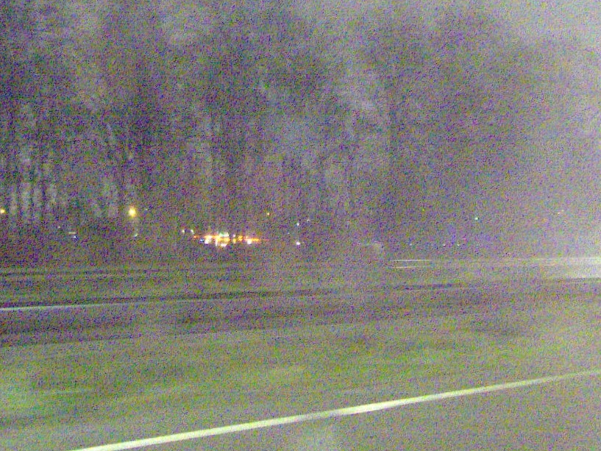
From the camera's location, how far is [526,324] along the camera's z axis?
1010 centimetres

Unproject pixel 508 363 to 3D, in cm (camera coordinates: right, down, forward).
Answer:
(214, 138, 789)

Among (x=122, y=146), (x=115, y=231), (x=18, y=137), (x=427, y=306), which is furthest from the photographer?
(x=18, y=137)

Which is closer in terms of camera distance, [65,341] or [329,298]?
[65,341]

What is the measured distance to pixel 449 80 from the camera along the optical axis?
110 feet

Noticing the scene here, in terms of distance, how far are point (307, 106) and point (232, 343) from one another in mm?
44927

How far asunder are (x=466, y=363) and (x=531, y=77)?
2760 cm

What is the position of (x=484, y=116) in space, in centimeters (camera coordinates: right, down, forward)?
(839, -486, 3491)

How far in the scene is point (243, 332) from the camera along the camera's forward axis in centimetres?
784

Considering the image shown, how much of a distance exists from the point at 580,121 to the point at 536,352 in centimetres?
2530

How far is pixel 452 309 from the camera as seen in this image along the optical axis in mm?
9219

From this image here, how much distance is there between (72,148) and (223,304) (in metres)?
17.2

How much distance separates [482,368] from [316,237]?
69.0ft

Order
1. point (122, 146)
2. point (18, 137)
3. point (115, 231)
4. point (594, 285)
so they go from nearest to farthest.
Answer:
point (594, 285) < point (122, 146) < point (115, 231) < point (18, 137)

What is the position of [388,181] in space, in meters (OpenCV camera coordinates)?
(3.71, -1.86, 32.09)

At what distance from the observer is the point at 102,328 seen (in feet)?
20.1

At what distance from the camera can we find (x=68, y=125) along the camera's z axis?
79.0 feet

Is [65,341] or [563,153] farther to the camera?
[563,153]

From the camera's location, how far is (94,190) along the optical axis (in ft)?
77.0

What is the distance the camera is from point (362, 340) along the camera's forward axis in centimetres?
832

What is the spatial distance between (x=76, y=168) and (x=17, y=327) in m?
18.6

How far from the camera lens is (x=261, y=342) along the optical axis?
7.66m

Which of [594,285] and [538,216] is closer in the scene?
[594,285]
